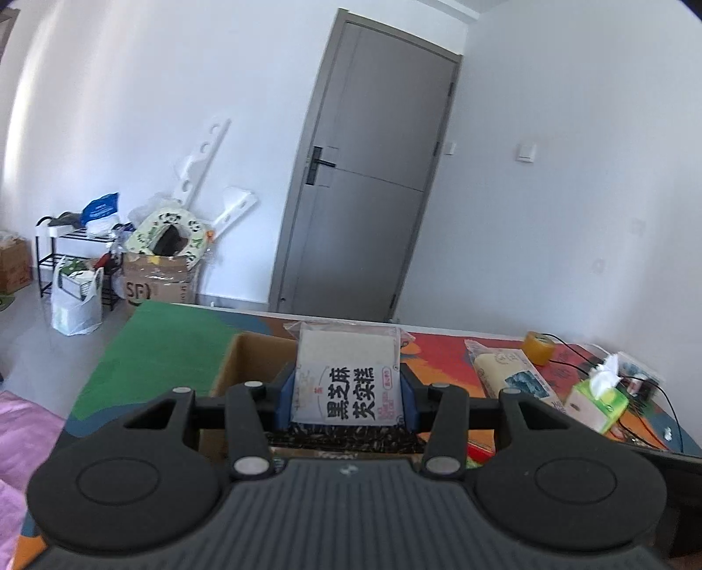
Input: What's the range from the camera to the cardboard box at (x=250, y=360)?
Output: The depth is 0.309 m.
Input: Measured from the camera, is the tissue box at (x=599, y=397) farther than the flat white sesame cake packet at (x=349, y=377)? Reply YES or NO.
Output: YES
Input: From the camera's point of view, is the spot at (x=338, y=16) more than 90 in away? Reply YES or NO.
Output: NO
